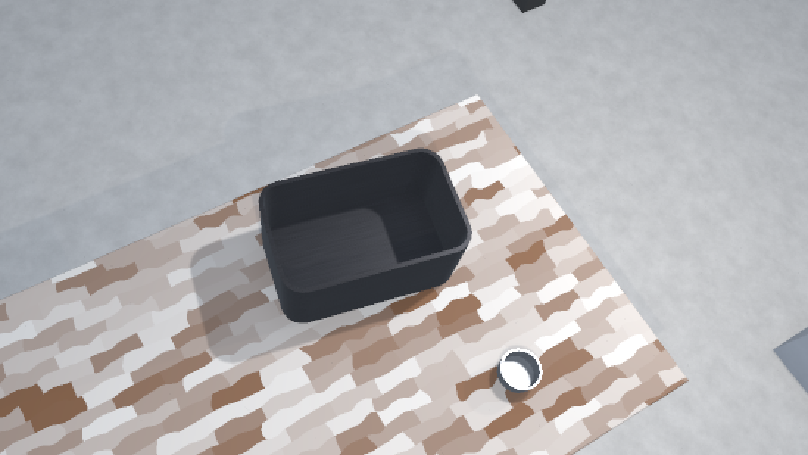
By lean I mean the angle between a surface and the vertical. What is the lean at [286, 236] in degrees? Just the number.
90
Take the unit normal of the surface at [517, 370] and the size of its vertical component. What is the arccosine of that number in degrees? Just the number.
0
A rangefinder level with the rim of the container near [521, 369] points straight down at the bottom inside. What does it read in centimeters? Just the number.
2.6
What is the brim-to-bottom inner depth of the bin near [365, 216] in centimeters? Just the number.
14.1
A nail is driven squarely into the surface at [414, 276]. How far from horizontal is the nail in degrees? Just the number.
0
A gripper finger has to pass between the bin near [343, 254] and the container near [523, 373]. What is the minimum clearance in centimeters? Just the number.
15.9
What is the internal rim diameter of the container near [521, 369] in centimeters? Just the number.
6.2
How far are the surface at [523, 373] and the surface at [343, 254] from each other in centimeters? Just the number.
36.5
